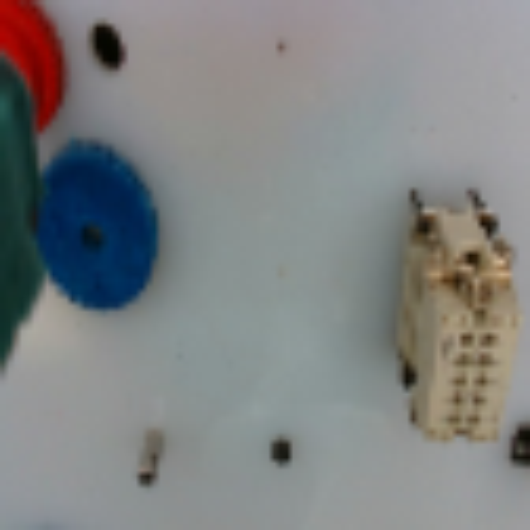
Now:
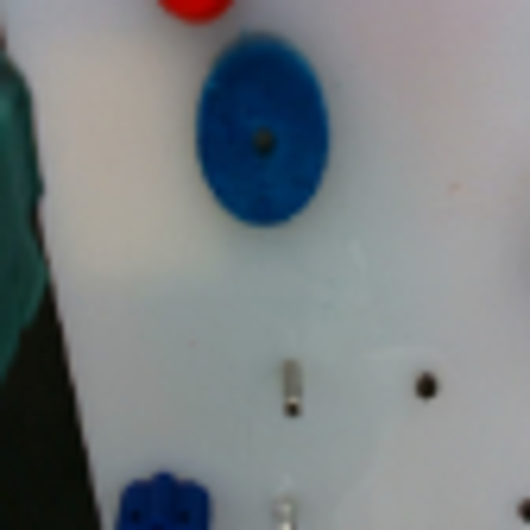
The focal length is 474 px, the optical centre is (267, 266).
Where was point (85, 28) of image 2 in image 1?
out of view
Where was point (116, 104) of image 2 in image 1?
out of view
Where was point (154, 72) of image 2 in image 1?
out of view
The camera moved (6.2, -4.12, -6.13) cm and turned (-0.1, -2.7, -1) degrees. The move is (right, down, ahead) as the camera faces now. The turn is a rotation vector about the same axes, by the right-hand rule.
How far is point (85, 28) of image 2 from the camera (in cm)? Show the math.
Same point in image 1: out of view, so can't triangulate
Depth ≈ 25.9 cm
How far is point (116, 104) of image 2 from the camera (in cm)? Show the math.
Same point in image 1: out of view, so can't triangulate
Depth ≈ 27.2 cm
